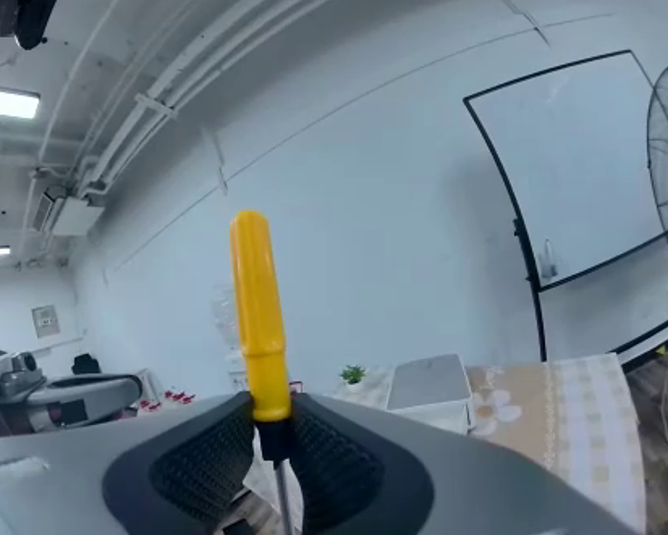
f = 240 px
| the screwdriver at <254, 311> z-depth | 10.0 centimeters. |
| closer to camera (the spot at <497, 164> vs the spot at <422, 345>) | The spot at <497, 164>. |
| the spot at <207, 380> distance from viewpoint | 188.3 centimeters. |
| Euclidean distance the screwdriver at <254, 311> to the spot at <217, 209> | 186.2 centimeters. |
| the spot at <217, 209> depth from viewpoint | 169.4 centimeters. |
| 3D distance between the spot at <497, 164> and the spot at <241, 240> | 117.6 centimeters. |
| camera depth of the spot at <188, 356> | 194.4 centimeters. |
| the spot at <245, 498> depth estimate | 103.6 centimeters. |
